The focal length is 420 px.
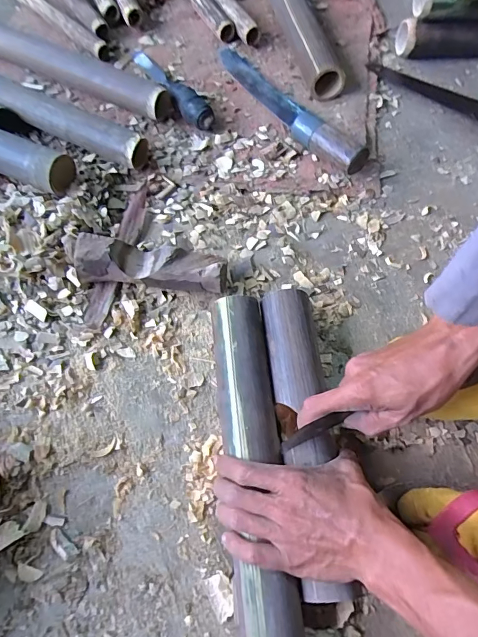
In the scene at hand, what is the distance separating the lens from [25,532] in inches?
15.04

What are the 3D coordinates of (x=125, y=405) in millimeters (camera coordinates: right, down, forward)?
(-117, 89, 435)

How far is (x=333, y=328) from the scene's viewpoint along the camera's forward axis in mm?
481

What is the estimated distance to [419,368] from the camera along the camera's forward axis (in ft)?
1.052

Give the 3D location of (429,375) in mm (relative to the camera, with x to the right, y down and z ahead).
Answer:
(142, 43, 316)

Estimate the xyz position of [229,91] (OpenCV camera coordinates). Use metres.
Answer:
(-0.014, -0.330, 0.617)

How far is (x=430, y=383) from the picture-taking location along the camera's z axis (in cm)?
31.5

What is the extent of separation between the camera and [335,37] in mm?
677

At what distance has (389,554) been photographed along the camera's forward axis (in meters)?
0.291

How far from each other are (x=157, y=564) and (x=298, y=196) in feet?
1.452

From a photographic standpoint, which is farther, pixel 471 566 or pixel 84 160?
pixel 84 160

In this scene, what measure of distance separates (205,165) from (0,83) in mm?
300

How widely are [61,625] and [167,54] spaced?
736mm

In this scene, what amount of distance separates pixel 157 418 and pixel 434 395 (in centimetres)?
26.1

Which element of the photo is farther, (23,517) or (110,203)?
(110,203)

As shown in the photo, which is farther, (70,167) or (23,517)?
(70,167)

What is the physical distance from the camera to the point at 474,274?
9.54 inches

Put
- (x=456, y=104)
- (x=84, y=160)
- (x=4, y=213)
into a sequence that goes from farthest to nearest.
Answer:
(x=456, y=104)
(x=84, y=160)
(x=4, y=213)

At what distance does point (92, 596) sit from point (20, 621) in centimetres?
6.0

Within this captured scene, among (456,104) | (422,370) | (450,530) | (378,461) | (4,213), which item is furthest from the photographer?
(456,104)

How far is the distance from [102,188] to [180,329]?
0.210 m

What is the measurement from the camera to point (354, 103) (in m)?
0.615

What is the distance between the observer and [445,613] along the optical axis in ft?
0.819
